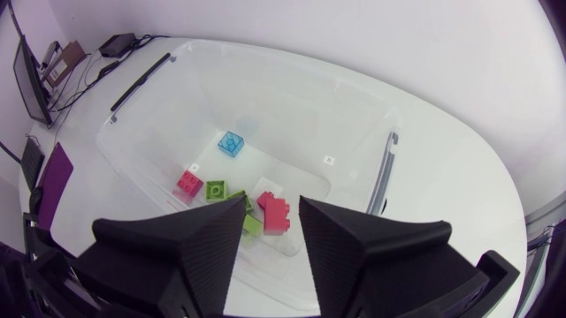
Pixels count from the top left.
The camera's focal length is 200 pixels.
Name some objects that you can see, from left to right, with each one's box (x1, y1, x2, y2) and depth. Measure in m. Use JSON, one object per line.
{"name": "clear plastic bin", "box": [97, 40, 401, 310], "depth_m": 0.291}
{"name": "red toy brick", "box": [177, 170, 203, 198], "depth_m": 0.299}
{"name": "green toy brick", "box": [204, 180, 227, 201], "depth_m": 0.294}
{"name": "blue toy brick", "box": [218, 131, 244, 157], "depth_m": 0.331}
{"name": "green toy brick", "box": [243, 215, 263, 236], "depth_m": 0.250}

